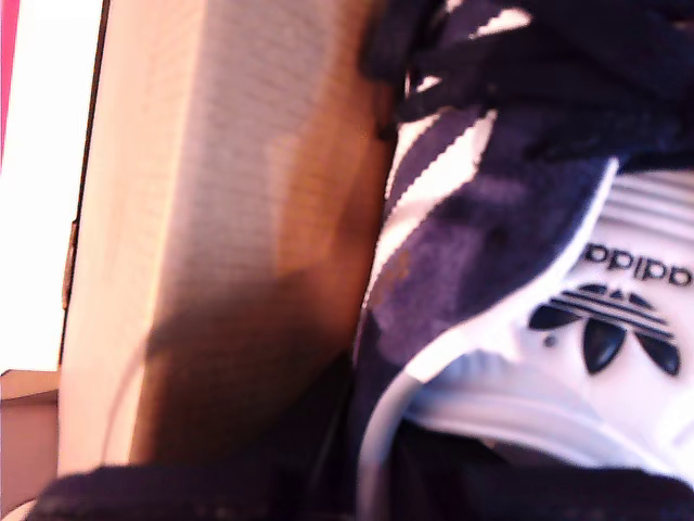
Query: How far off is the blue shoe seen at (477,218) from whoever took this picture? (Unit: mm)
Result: about 81 millimeters
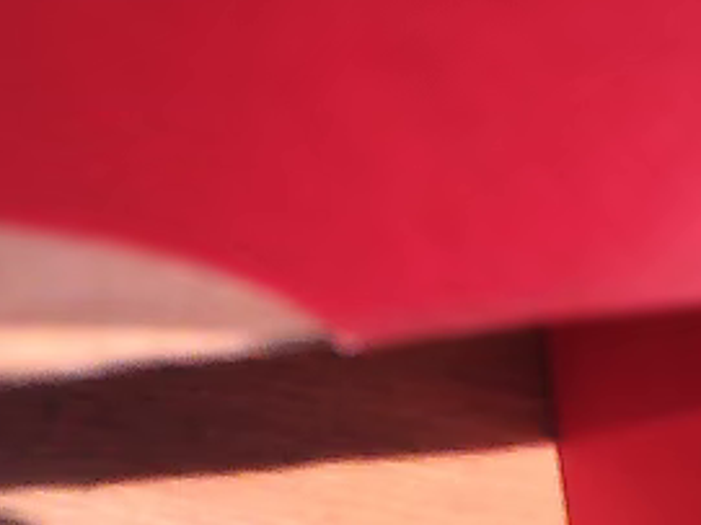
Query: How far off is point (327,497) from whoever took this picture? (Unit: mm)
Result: about 142 millimeters
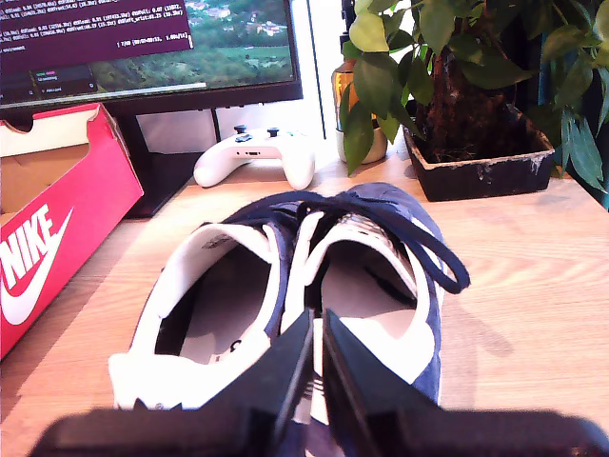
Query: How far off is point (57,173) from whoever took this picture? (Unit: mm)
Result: about 507 millimeters
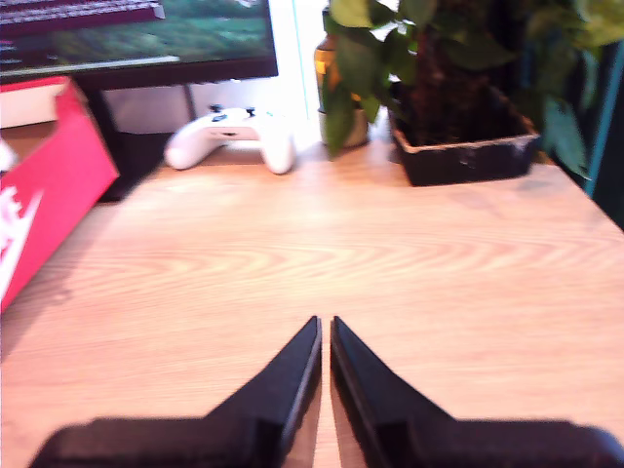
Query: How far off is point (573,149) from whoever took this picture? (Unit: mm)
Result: about 460 millimeters
